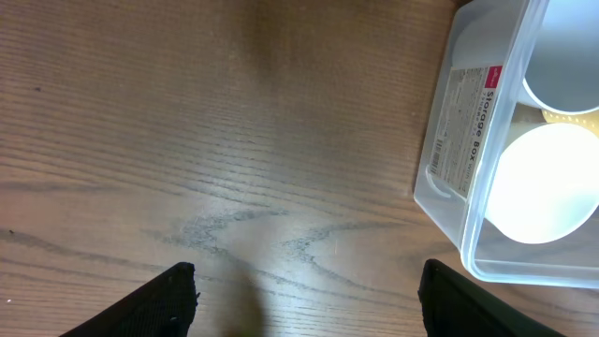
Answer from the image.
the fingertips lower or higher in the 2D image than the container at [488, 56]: lower
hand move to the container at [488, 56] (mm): right 118, up 53, forward 131
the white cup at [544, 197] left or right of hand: right
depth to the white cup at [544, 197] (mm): 183
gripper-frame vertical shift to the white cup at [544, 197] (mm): down 24
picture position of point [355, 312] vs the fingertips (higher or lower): lower
